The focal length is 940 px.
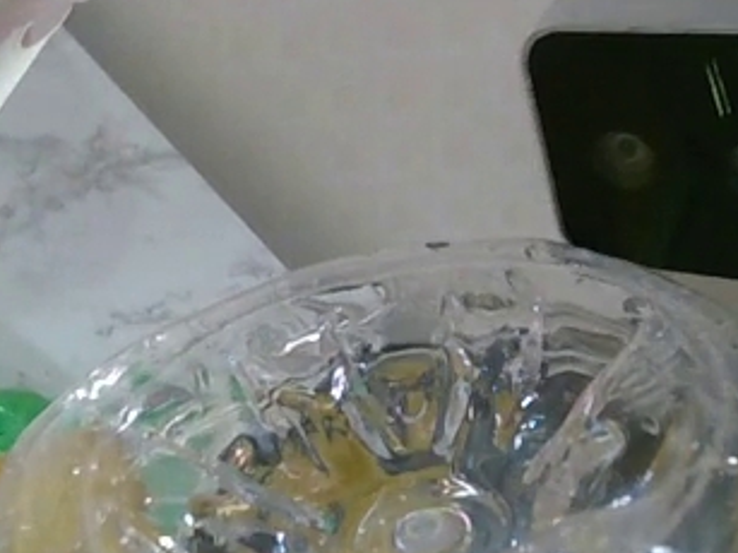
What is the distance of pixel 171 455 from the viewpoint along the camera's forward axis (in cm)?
7.9

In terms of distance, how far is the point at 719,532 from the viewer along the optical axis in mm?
66

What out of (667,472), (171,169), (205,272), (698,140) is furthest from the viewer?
(171,169)

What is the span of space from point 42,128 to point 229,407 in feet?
2.236

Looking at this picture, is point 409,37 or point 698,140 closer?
point 698,140

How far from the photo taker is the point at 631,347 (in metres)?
0.082

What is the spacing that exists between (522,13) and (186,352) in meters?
0.654

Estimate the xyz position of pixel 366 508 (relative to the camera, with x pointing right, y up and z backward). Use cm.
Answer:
(0.0, -1.8, -7.5)

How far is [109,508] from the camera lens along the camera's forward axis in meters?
0.075

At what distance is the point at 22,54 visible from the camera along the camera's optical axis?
1.124 ft

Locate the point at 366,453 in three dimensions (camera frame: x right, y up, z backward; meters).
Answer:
(0.000, -0.014, -0.079)

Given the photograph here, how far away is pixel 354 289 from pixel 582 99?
54 millimetres

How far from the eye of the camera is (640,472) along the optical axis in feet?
0.234

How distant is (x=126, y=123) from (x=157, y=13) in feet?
0.405

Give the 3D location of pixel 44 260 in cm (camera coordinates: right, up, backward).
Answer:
(-21.0, 1.1, -62.6)

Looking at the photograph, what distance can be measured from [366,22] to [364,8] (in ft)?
0.038

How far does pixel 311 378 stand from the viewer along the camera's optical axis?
0.276 ft

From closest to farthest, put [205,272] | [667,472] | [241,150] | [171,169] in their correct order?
1. [667,472]
2. [205,272]
3. [171,169]
4. [241,150]

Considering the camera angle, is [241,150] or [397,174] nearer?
[397,174]

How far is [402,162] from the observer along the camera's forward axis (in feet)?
2.540

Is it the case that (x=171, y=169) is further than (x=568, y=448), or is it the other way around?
(x=171, y=169)

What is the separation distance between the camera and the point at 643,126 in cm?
12.5
